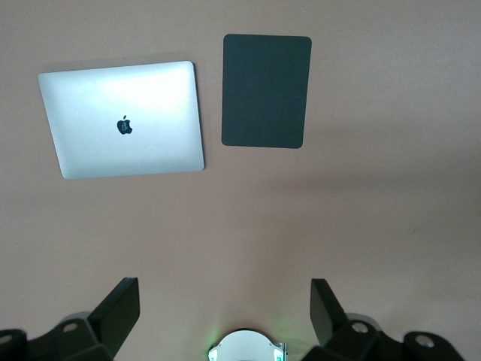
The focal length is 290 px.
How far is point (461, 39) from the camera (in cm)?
53.5
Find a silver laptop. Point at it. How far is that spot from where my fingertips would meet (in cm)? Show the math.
Where the fingertips would meet: at (224, 293), depth ≈ 16.4 cm
Silver laptop: at (122, 120), depth ≈ 58.0 cm
Forward = object depth - fingertip depth = 58.0 - 16.4 = 41.6 cm
Right of the fingertips ≈ -23.0 cm
Down from the fingertips ≈ -18.8 cm
Total distance = √(forward² + right² + down²) = √(41.6² + (-23.0)² + (-18.8)²) = 51.1 cm
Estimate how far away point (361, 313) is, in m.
0.707
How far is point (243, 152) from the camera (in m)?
0.602
